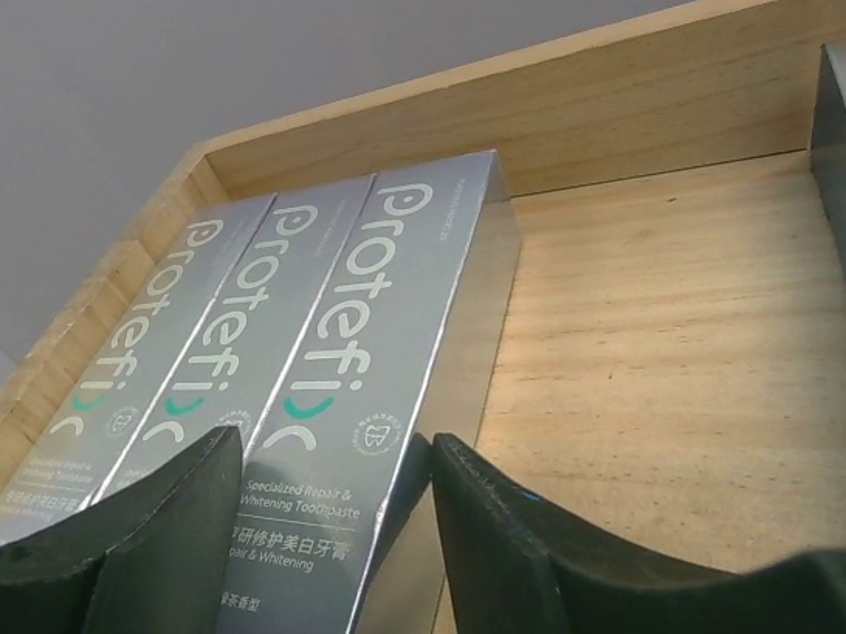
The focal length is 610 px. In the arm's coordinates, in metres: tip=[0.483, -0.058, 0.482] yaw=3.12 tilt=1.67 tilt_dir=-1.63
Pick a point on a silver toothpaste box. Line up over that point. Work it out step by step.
Silver toothpaste box: pixel (337, 574)
Where the gripper would land: (333, 443)
Gap right in the image ≈ 0.003 m
Gap up in the image ≈ -0.036 m
Image right, in the arm's axes = (cos(yaw), sin(yaw)) = (cos(3.12), sin(3.12)) = (-1.000, 0.022)
Image up, in the arm's axes = (-sin(yaw), cos(yaw)) = (-0.022, -1.000)
Move = gap right × image right + gap up × image up = 0.003 × (-1.000, 0.022) + (-0.036) × (-0.022, -1.000) = (-0.002, 0.036) m
New position = tip + move = (0.483, -0.058) + (-0.002, 0.036) = (0.481, -0.022) m
Length of the move = √((-0.002)² + 0.036²) = 0.036 m
Lined up before moving (within 0.02 m)? 0.036 ≥ 0.02, so no
